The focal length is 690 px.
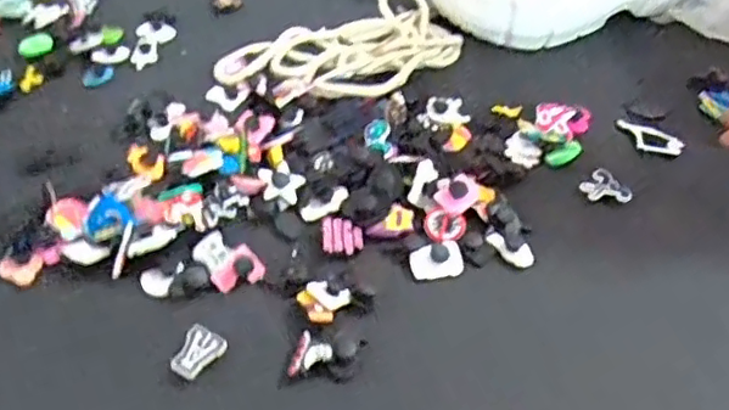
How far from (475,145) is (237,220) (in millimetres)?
174

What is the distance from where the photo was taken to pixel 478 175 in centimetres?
45.7

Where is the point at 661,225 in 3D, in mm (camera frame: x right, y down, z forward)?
(190, 13, 445)

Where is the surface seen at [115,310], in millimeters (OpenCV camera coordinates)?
(-133, 56, 366)

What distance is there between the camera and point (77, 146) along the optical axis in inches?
18.07

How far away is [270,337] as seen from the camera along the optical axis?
35.7 centimetres

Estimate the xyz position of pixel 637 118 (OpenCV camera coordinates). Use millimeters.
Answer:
(199, -63, 509)

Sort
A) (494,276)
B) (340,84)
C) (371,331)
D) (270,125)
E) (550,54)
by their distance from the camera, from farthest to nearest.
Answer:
(550,54)
(340,84)
(270,125)
(494,276)
(371,331)

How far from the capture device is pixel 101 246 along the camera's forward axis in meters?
0.392

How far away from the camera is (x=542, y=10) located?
0.544 m

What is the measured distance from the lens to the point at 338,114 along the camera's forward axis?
1.623 ft

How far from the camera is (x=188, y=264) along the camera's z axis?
389 mm

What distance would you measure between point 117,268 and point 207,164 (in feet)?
0.293

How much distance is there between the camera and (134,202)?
40.7 cm

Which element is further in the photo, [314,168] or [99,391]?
[314,168]

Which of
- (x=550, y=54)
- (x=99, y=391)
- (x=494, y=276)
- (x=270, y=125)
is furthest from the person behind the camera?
(x=550, y=54)

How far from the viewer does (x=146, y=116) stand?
471 mm

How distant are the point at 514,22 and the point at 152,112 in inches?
11.05

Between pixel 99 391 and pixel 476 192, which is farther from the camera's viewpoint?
pixel 476 192

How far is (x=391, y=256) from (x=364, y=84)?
0.158 metres

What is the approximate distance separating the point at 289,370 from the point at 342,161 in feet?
0.491

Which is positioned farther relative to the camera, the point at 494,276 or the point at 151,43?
the point at 151,43

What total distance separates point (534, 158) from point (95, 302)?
0.290 metres
